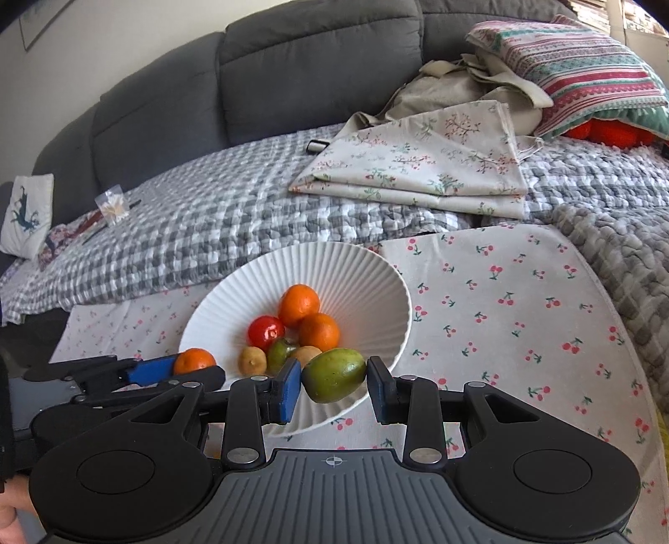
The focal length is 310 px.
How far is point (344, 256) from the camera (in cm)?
31.5
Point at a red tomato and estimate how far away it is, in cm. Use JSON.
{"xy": [266, 329], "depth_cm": 27.1}
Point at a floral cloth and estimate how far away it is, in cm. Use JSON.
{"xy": [512, 310], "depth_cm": 24.2}
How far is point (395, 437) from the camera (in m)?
0.205
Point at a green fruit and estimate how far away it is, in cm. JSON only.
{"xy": [335, 373], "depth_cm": 12.9}
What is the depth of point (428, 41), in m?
0.590
